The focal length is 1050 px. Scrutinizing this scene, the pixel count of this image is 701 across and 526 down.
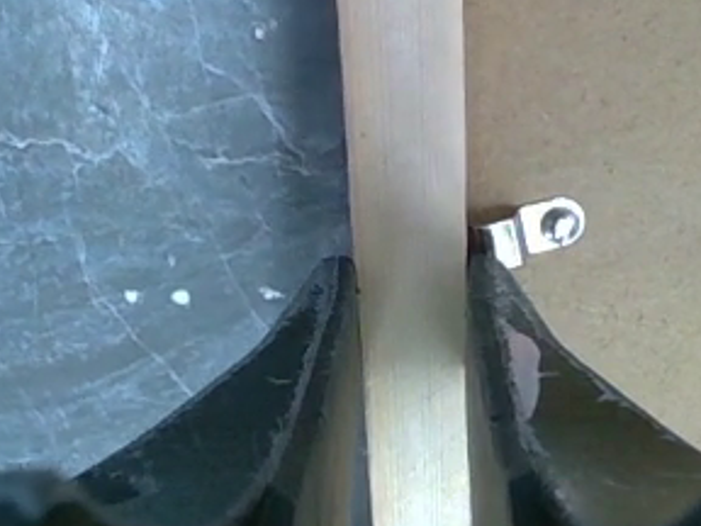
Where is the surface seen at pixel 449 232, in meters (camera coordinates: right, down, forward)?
(0.014, -0.005, 0.153)

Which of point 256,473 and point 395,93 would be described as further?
point 395,93

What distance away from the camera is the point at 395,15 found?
0.449ft

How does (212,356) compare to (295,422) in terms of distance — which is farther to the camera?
(212,356)

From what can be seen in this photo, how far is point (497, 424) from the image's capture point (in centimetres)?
9.0

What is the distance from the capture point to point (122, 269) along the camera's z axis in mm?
163

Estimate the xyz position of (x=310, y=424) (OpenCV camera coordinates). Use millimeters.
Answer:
(-3, 13, 91)

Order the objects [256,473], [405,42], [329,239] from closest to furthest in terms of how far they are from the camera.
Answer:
[256,473], [405,42], [329,239]

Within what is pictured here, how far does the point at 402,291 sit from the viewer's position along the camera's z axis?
15.9 centimetres

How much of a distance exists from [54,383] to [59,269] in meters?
0.02

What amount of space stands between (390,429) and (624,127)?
62 millimetres

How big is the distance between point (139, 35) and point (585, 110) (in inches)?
2.49

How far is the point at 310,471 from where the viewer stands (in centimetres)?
8.2

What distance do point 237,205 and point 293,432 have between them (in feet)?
0.24

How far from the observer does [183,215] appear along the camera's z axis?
158mm

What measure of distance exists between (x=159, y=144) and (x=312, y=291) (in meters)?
0.04

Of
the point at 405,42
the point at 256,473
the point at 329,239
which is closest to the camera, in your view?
the point at 256,473

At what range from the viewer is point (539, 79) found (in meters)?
0.14

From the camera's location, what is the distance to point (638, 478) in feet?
0.25

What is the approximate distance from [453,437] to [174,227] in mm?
57

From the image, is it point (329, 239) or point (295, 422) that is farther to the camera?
point (329, 239)

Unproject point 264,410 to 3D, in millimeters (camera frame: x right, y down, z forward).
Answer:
(-7, 13, 94)

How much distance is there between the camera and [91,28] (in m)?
0.14
